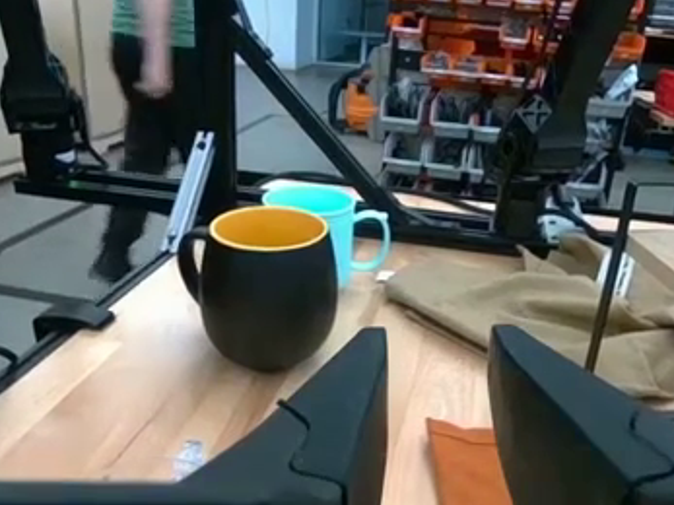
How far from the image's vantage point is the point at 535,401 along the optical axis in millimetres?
80

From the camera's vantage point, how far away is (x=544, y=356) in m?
0.088

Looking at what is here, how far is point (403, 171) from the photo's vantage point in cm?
230.5

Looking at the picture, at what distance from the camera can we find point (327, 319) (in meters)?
0.477

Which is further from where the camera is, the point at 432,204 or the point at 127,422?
the point at 432,204

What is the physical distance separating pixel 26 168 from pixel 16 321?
1543mm

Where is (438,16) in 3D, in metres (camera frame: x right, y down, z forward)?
(0.368, -0.853, 2.225)

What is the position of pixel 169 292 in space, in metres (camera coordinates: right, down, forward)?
(-0.156, 0.037, 0.602)

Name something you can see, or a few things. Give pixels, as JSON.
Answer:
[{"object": "person", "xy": [150, 8]}]

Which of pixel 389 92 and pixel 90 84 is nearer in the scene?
pixel 389 92

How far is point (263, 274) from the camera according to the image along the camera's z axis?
1.428ft

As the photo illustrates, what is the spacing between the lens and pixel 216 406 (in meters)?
0.446

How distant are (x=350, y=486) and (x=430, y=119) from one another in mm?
2221

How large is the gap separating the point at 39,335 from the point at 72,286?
2.028 metres

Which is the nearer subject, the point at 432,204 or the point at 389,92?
the point at 432,204

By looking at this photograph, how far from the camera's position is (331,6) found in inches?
208.40

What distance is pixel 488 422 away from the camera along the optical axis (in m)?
0.437

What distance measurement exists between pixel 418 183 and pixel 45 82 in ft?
5.454
